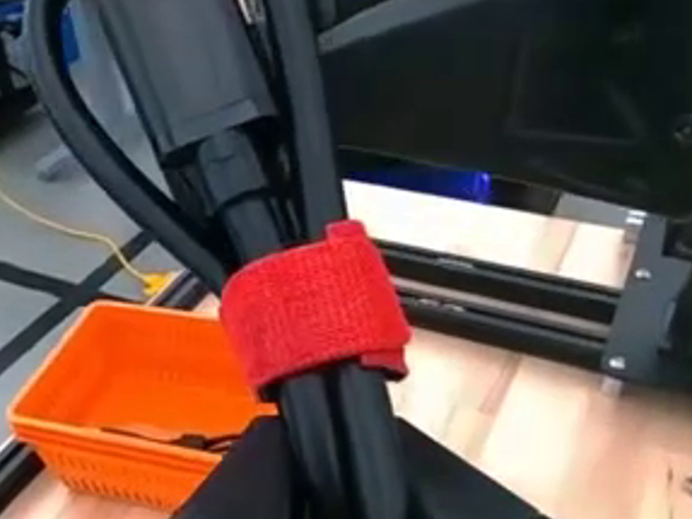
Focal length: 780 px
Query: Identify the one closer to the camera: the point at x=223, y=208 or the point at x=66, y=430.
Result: The point at x=223, y=208
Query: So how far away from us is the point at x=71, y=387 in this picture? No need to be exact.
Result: Around 48 centimeters
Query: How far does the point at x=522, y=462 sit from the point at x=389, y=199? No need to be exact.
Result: Around 32 centimeters
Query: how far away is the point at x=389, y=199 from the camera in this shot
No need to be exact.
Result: Around 74 centimeters
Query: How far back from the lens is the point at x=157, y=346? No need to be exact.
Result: Around 51 centimeters
